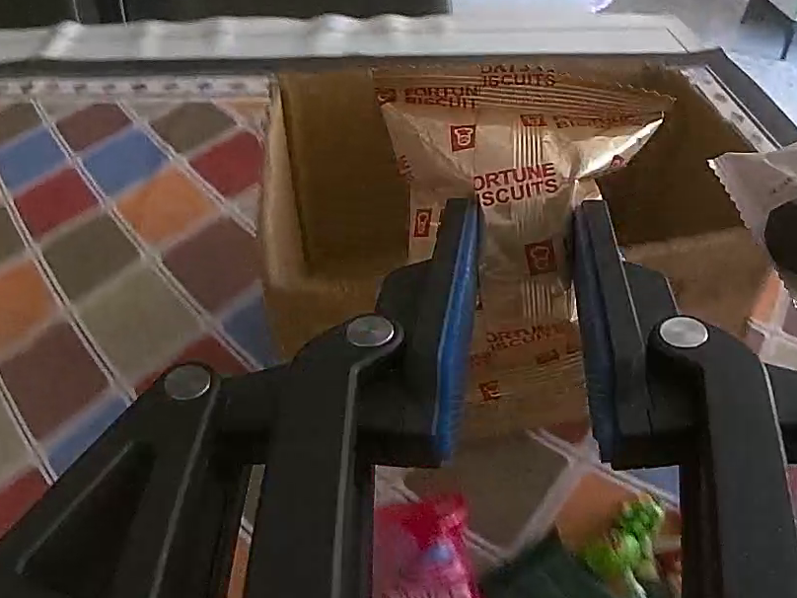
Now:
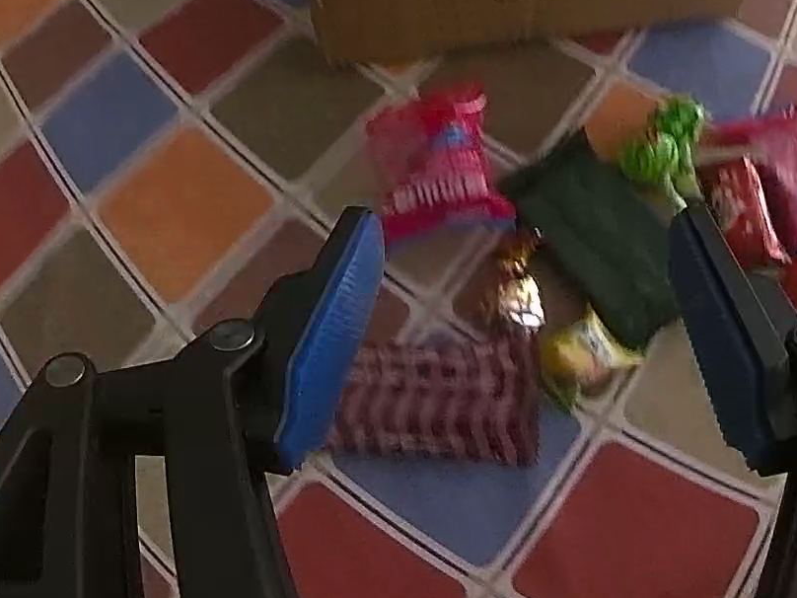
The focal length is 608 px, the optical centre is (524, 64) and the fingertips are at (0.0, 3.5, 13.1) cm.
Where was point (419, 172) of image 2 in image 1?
[411, 582]
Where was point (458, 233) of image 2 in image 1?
out of view
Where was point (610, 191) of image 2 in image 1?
[577, 587]
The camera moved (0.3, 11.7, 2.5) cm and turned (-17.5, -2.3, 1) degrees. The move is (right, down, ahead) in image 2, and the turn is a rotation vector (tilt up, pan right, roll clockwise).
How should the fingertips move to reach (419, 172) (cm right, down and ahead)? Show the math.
Match in image 1: (411, 582)
Lens distortion: too large to triangulate
Depth ≈ 22.2 cm
Right of the camera = (x - centre x) × depth / focal length = (419 - 524) × 22.2 / 608 = -3.8 cm
Down from the camera = (y - centre y) × depth / focal length = (172 - 64) × 22.2 / 608 = 3.9 cm
Offset = (right, down, depth) - fingertips = (-3.8, 3.9, 22.2) - (0.0, 3.5, 13.1) = (-3.8, 0.4, 9.1) cm
Between the fingers? no
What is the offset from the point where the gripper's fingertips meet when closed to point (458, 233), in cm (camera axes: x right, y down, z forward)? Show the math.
Match in image 1: out of view, so can't triangulate
Depth ≈ 23.5 cm
Right of the camera ≈ -2.7 cm
Down from the camera ≈ 6.7 cm
Offset = (right, down, depth) - fingertips = (-2.7, 6.7, 23.5) - (0.0, 3.5, 13.1) = (-2.7, 3.2, 10.4) cm
Between the fingers? no
